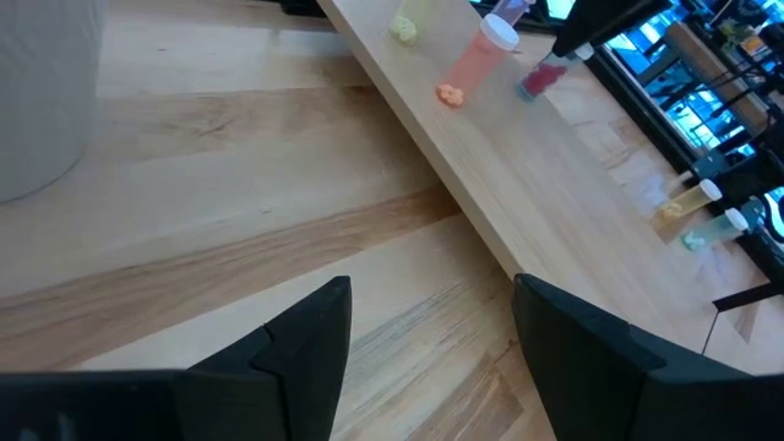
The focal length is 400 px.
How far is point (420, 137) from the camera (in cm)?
26.3
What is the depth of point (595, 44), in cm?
31.9
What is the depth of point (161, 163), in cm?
20.9
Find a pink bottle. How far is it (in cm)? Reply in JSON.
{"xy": [494, 42], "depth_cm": 25.1}
